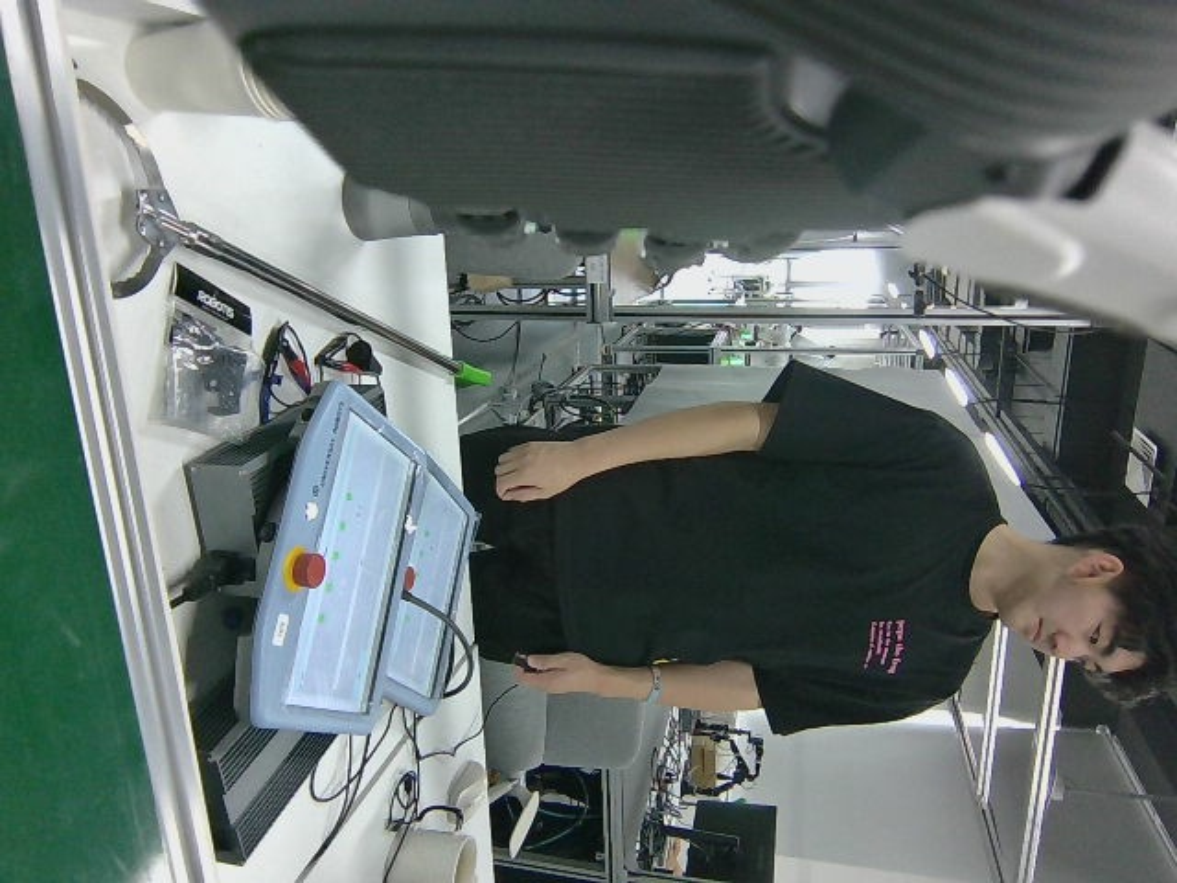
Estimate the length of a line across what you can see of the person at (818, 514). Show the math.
Actual span ≈ 52.4 cm
Edges: (803, 369), (841, 725)
Span in pixels = sqrt((841 - 803)^2 + (725 - 369)^2) = 358 px
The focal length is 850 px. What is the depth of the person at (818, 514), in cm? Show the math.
Depth = focal length * actual span / span in pixels = 850 * 52.4 / 358 = 124.4 cm
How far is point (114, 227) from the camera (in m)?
0.64
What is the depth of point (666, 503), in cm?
120.9
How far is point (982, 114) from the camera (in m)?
0.08
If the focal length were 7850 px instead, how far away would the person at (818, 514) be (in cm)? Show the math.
Depth = focal length * actual span / span in pixels = 7850 * 52.4 / 358 = 1149.0 cm
